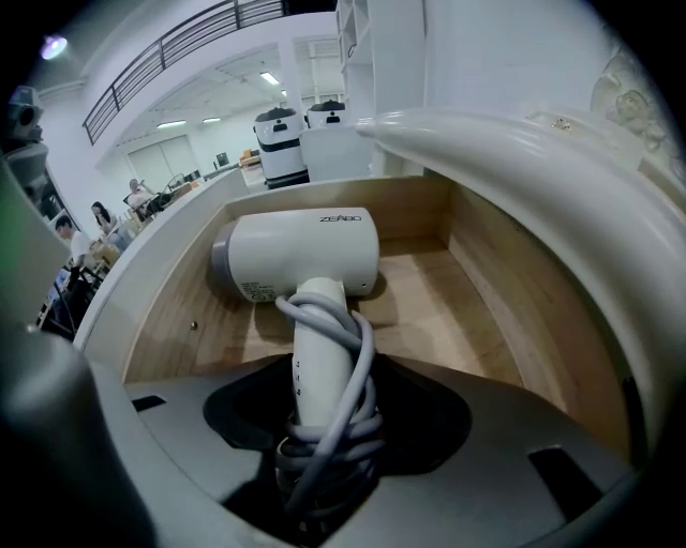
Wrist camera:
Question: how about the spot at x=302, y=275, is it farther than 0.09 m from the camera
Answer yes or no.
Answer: yes

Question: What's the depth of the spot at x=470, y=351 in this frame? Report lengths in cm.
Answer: 11.1 cm

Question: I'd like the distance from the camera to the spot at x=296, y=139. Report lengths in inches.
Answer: 59.5 in

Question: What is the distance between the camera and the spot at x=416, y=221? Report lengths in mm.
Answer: 180 mm

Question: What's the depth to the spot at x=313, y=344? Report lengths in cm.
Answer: 8.6 cm

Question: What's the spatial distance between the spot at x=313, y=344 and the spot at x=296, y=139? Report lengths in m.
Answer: 2.222 m

